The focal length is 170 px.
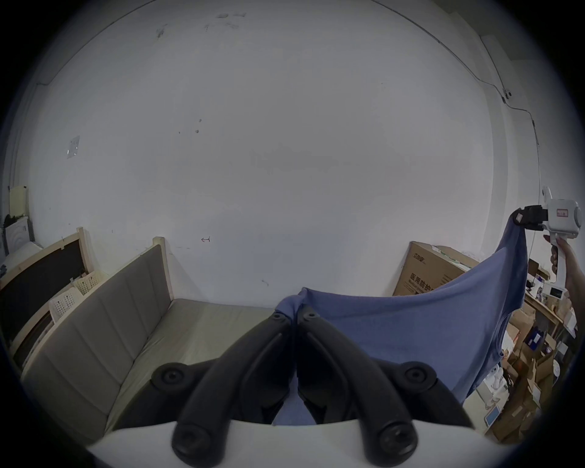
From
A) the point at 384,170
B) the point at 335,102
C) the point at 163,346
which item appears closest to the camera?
the point at 163,346

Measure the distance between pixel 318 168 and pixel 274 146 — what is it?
23.4 cm

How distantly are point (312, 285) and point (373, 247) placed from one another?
0.430 metres

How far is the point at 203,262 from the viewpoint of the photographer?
0.865m

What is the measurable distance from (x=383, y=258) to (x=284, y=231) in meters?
0.654

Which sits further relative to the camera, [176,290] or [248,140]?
[176,290]

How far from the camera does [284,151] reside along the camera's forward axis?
75.9 cm

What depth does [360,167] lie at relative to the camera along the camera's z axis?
2.686 ft

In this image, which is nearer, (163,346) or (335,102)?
(163,346)

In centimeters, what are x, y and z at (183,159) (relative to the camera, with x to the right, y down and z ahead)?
(-54.4, -37.7, 70.2)

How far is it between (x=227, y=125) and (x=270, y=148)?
0.246 m

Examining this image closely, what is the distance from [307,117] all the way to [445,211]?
117.0 cm

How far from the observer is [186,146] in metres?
0.686

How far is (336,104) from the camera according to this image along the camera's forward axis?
2.327 ft

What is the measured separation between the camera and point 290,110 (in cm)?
70.1

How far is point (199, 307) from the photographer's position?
33.66 inches

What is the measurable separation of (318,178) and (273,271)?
0.546 meters

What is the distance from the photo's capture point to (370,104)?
0.716 meters

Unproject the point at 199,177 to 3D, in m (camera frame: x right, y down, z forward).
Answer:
(-0.458, -0.282, 0.741)

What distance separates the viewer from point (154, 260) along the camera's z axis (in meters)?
0.687

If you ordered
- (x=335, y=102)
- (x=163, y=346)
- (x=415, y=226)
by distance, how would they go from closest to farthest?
(x=163, y=346)
(x=335, y=102)
(x=415, y=226)

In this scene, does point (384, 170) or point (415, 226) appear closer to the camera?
point (384, 170)

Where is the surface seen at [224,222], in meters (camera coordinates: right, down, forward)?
(-0.340, -0.063, 0.822)
